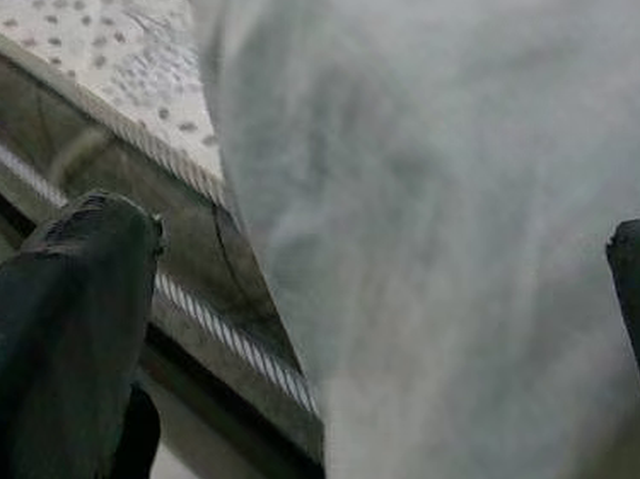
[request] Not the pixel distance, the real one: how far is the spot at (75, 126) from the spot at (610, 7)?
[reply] Around 0.307 metres, point to point.
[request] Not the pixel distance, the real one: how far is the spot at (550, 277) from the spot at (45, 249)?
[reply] Around 0.079 metres, point to point.
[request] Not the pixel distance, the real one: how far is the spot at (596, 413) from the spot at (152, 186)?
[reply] Around 0.263 metres, point to point.
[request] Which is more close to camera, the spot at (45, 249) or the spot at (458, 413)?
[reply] The spot at (45, 249) sits closer.
